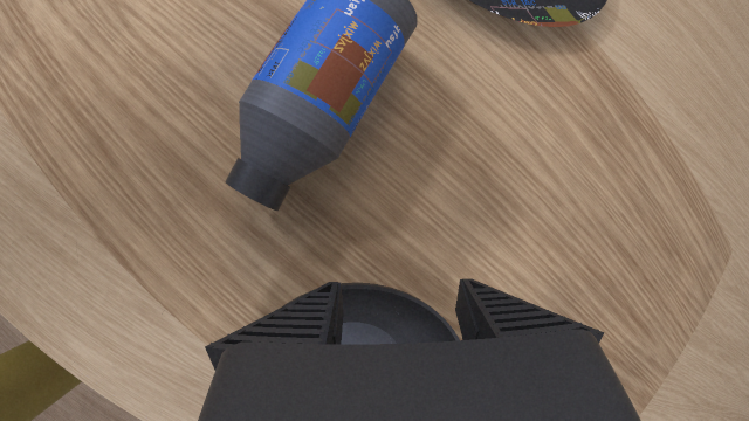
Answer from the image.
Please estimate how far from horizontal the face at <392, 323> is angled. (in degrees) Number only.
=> 28
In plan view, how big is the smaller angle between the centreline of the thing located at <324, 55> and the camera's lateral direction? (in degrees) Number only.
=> 61
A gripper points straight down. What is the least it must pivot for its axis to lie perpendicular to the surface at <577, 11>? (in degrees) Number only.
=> 28
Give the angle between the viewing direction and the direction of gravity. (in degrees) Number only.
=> 7
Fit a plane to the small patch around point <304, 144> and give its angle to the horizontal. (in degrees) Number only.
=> 45
